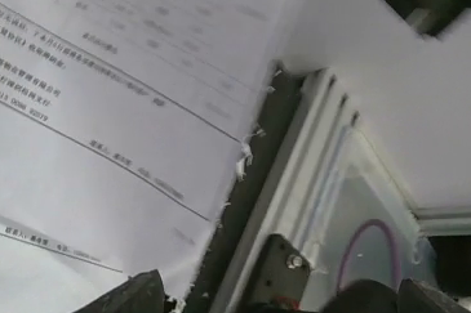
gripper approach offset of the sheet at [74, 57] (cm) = 22.1
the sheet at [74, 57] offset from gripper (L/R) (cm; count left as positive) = +14.5
